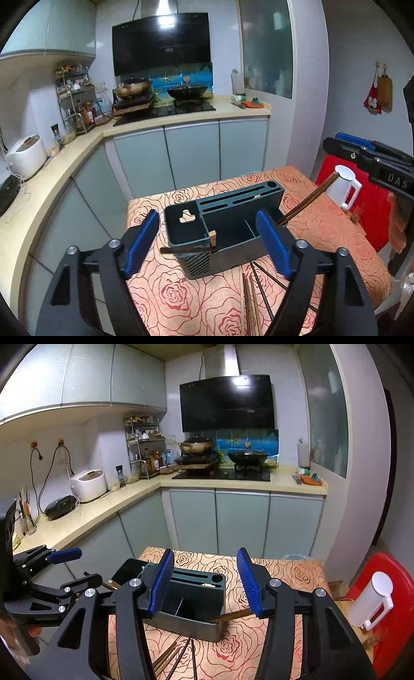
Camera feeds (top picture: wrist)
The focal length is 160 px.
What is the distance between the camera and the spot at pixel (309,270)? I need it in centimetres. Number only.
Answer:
5.2
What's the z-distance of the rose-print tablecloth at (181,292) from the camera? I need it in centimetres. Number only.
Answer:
25.5
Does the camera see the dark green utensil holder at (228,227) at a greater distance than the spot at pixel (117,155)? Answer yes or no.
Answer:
No.
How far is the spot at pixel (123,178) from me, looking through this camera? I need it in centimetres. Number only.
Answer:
111.1
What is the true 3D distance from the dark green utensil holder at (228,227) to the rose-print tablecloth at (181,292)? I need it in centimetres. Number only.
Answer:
17.4
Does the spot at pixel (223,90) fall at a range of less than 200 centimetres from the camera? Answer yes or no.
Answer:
Yes.
